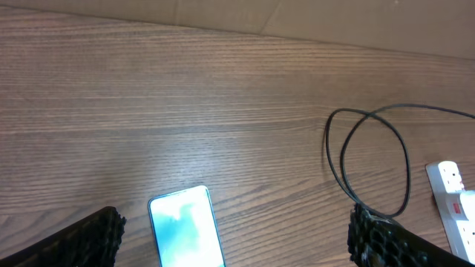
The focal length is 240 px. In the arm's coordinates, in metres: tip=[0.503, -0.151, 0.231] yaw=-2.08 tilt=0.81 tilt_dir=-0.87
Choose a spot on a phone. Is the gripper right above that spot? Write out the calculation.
Phone: pixel (180, 210)
Where the gripper would land: (173, 208)
Offset right in the image ≈ 0.008 m
Offset up in the image ≈ -0.002 m
Image right, in the arm's axes = (cos(yaw), sin(yaw)) = (cos(-2.08), sin(-2.08)) = (-0.487, -0.873)
Image up, in the arm's axes = (-sin(yaw), cos(yaw)) = (0.873, -0.487)
Move = offset right × image right + offset up × image up = 0.008 × (-0.487, -0.873) + (-0.002) × (0.873, -0.487) = (-0.006, -0.006) m
New position = tip + move = (0.503, -0.151) + (-0.006, -0.006) = (0.497, -0.157) m
Length of the move = √((-0.006)² + (-0.006)²) = 0.008 m
Lined up (within 0.02 m)? 0.008 < 0.02, so yes
